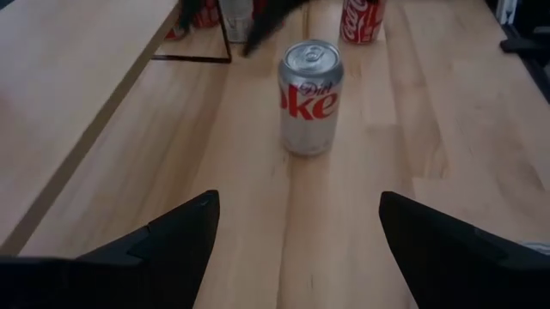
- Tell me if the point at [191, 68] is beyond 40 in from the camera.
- no
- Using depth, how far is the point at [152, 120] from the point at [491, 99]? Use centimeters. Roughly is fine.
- 47 cm
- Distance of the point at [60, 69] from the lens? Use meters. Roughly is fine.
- 0.23 m
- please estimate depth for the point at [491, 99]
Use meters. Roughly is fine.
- 0.38 m
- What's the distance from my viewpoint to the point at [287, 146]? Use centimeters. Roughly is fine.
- 34 cm
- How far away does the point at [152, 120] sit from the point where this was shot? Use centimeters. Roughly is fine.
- 39 cm
